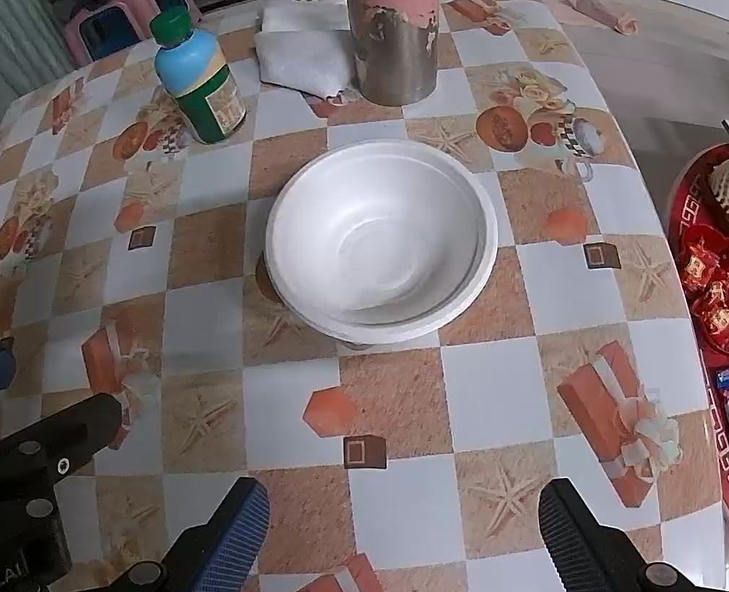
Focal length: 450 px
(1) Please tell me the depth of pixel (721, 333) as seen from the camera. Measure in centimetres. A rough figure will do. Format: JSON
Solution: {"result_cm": 40}
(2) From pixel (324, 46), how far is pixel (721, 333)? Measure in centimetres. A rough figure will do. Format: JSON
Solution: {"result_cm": 52}
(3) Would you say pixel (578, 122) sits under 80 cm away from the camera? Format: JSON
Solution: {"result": true}
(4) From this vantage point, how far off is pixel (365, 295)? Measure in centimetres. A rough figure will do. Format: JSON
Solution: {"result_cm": 28}
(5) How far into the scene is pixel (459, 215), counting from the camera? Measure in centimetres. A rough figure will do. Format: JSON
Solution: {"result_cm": 27}
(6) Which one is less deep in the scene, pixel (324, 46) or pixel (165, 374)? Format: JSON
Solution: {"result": "pixel (165, 374)"}
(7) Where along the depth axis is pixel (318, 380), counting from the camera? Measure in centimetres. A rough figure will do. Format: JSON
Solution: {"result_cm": 27}
